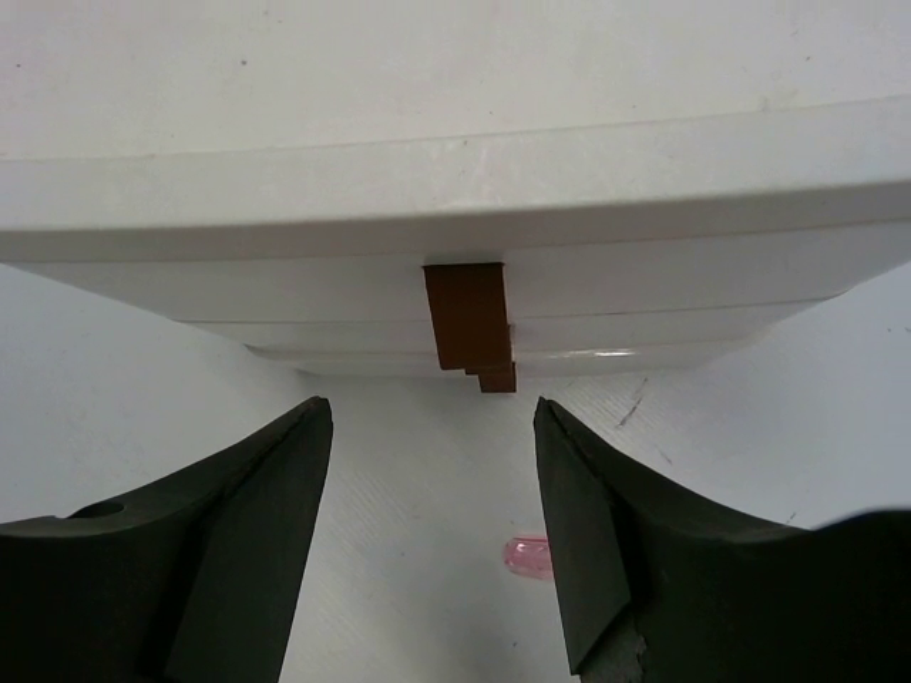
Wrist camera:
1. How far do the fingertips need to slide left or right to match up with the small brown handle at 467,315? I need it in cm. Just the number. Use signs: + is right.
+0.9
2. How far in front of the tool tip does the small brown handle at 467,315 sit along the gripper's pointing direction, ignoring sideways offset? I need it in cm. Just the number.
1.6
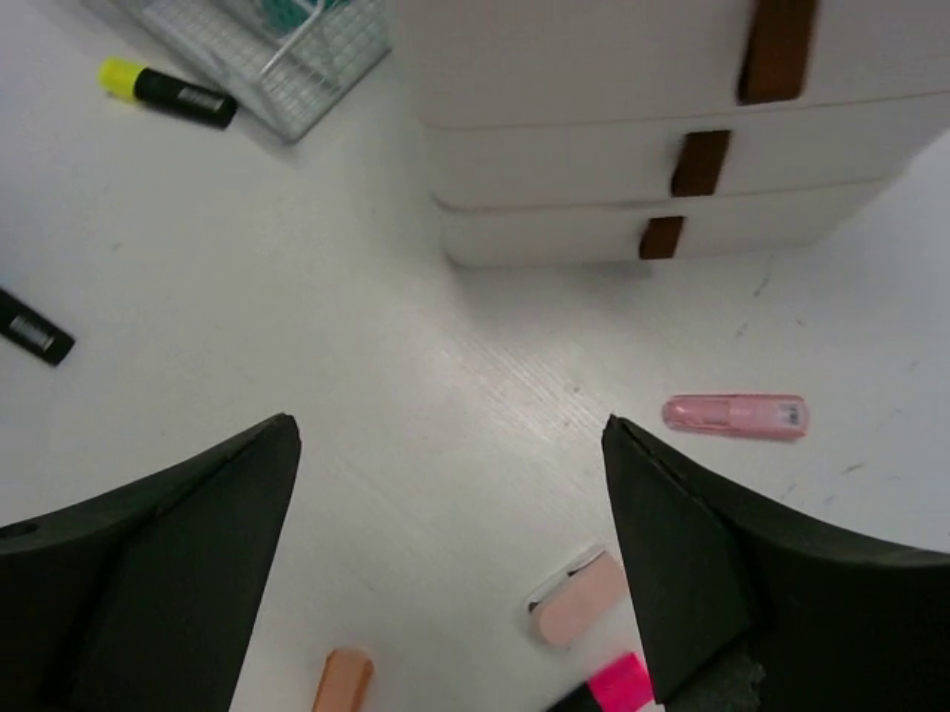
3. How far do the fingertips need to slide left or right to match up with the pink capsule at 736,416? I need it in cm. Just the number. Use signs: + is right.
+16.7
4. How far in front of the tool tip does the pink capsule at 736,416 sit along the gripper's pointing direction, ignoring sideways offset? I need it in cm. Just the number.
12.0
